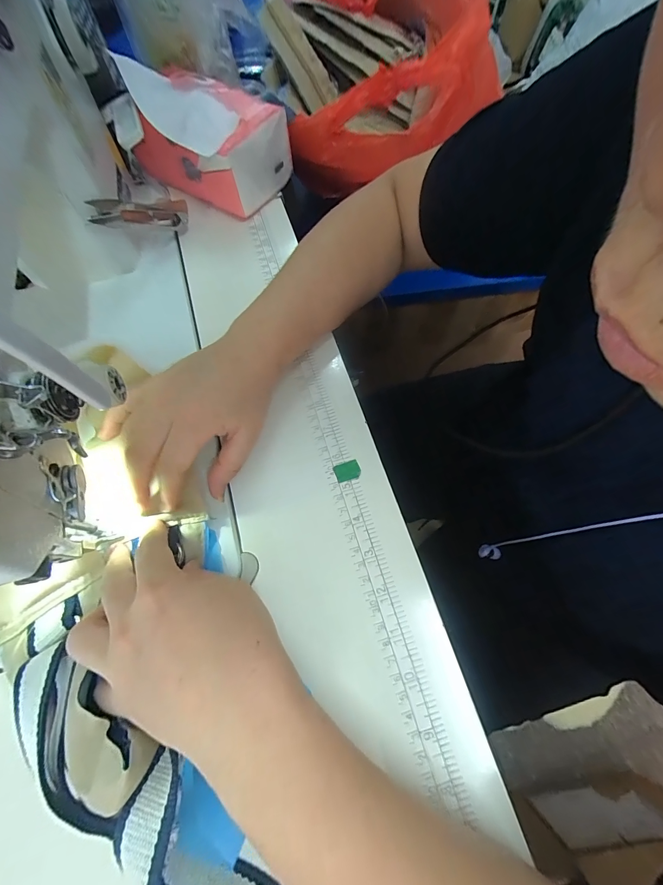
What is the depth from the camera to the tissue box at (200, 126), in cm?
34.7
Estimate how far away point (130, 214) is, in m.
0.312
